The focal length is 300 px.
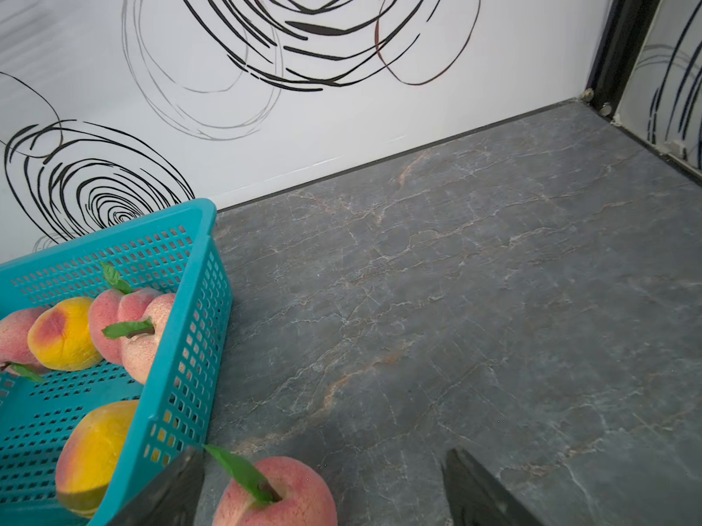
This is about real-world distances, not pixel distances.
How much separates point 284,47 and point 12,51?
34.5 cm

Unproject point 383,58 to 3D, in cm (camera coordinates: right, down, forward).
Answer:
(4.0, -24.7, 38.6)

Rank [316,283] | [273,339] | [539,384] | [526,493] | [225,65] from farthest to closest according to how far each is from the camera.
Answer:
[225,65] → [316,283] → [273,339] → [539,384] → [526,493]

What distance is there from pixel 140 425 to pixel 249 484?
0.223ft

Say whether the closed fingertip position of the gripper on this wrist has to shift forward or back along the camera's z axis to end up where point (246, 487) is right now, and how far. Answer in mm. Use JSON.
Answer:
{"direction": "forward", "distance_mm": 64}

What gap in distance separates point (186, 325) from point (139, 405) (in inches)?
2.03

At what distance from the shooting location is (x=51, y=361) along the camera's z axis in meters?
0.280

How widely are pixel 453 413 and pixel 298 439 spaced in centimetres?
12.0

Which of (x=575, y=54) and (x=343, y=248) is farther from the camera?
(x=575, y=54)

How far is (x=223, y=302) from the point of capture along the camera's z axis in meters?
0.302

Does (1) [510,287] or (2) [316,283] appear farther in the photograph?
(2) [316,283]

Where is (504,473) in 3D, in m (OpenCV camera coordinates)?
(0.095, 0.123, 0.195)

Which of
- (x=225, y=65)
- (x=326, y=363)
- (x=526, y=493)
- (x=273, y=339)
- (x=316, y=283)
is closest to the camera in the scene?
(x=526, y=493)

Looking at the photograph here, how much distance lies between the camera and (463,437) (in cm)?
21.1

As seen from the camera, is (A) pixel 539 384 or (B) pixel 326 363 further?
(B) pixel 326 363

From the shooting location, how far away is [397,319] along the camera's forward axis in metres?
0.276

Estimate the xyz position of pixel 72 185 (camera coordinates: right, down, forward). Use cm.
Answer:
(-47.3, -12.3, 45.6)

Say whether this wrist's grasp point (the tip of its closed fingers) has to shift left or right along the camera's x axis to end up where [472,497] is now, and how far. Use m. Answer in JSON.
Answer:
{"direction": "right", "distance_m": 0.039}

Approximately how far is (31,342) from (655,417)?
20.60 inches

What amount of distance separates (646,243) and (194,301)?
0.365 m

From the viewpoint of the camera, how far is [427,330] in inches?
10.37

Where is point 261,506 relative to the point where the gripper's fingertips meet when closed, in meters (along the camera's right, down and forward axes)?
(-0.040, 0.072, 0.060)

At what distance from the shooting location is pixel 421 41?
0.378 metres

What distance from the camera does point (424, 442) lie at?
21.4cm

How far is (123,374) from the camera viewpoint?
1.026 feet

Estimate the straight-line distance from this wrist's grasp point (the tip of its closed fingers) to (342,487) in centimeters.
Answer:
14.8

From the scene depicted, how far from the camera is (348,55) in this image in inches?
14.92
